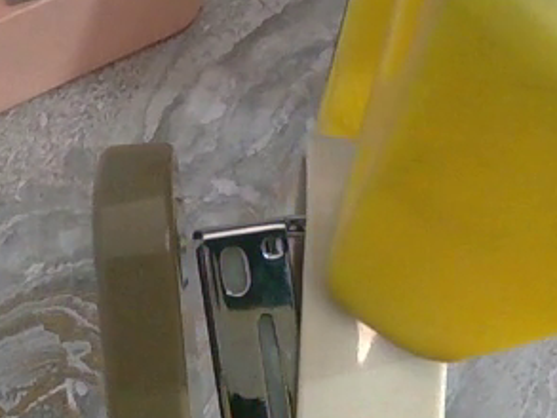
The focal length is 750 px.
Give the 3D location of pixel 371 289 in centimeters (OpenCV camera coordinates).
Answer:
(0.9, 0.8, 7.4)

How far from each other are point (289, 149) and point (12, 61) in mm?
94

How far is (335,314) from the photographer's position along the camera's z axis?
0.077 m

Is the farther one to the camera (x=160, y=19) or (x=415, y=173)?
(x=160, y=19)

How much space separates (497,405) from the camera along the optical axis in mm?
201

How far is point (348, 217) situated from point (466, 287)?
0.041 feet

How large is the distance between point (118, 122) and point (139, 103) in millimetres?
10

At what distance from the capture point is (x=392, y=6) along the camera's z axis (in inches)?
4.34

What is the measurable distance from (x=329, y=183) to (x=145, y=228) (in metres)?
0.023

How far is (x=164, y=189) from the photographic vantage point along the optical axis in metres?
0.077

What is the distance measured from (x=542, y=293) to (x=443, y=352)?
0.052 ft

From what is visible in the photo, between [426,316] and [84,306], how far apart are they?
17.1cm

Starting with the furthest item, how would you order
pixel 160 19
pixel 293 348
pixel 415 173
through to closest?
pixel 160 19 → pixel 293 348 → pixel 415 173

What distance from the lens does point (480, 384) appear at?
204 mm

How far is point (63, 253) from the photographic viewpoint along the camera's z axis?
235mm

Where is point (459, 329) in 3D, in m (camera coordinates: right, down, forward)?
(0.017, 0.012, 0.071)

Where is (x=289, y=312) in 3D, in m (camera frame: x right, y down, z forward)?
(0.001, 0.011, 0.081)

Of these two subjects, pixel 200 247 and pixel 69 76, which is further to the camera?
pixel 69 76

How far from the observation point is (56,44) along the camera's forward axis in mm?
245

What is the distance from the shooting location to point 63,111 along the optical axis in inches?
10.31

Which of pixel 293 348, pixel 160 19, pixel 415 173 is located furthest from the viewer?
pixel 160 19

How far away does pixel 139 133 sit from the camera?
0.835 ft
